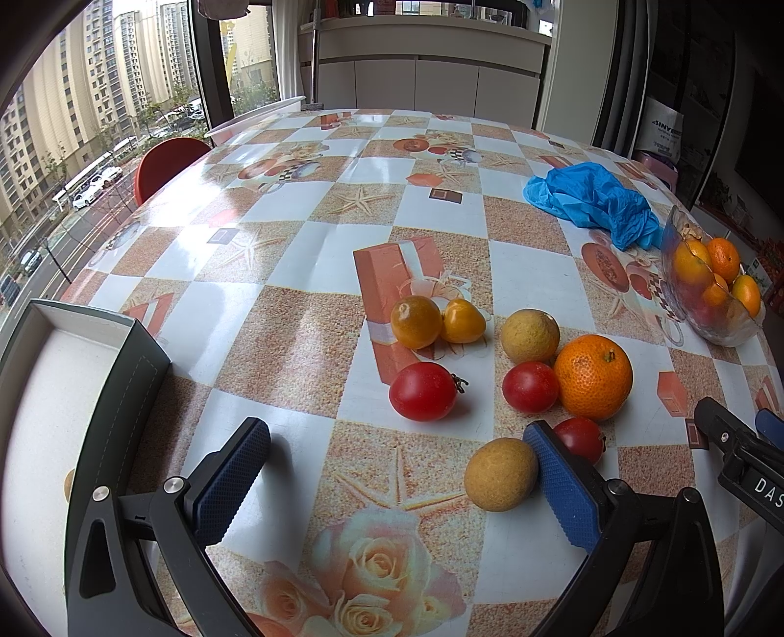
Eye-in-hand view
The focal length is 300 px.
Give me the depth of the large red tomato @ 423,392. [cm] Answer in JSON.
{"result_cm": 10.5}
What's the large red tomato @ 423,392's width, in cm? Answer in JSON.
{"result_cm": 2.3}
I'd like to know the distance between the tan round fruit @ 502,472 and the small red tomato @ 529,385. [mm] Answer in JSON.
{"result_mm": 37}
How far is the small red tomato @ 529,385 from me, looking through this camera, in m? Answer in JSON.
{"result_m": 0.108}
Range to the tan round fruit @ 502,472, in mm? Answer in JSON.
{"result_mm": 87}
